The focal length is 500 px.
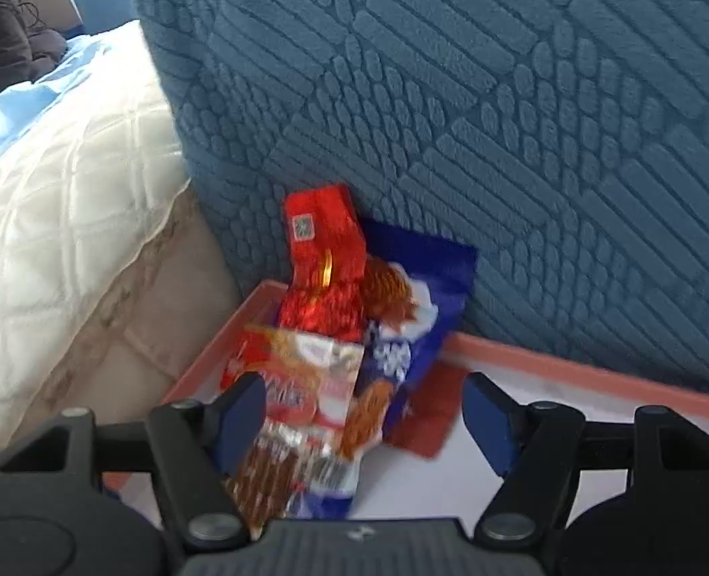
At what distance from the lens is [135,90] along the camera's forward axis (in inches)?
12.93

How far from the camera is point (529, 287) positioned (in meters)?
0.232

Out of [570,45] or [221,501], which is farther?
[570,45]

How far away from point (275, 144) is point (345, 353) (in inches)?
4.54

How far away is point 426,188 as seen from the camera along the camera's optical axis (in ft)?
0.743

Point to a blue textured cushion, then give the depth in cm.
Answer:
(491,82), 16.8 cm

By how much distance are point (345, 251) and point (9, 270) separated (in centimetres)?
19.3

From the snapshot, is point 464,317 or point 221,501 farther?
point 464,317

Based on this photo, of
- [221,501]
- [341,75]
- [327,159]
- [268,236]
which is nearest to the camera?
[221,501]

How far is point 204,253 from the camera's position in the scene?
30.4cm

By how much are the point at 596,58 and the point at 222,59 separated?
17.3 cm

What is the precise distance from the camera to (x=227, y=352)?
0.305 meters

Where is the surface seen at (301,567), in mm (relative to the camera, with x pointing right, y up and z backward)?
(-6, -32, -50)

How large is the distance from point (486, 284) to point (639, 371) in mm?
92

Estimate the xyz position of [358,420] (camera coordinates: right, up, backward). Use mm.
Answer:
(2, -63, -233)

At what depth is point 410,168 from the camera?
0.728 feet

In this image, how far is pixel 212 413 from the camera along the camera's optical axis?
3.65 inches

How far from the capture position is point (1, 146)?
1.186 feet
